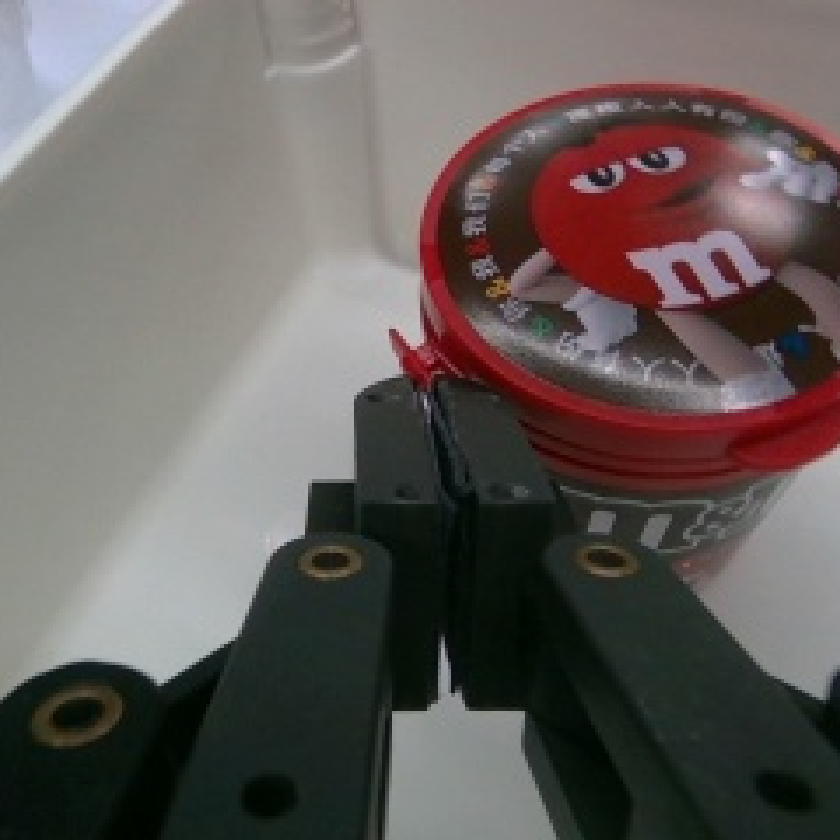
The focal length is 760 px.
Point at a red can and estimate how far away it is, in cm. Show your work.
Position in the image: (666, 239)
Edge pixels: (484, 133), (836, 443)
Size in pixels = √((836 - 484)² + (443 - 133)²) = 469 px
Real size ≈ 5.9 cm
Distance from the camera = focal length · real size / size in pixels = 760 · 5.9 / 469 = 9.6 cm
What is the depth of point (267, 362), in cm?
19.2
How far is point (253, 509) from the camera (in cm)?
17.2
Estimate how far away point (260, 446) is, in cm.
18.0
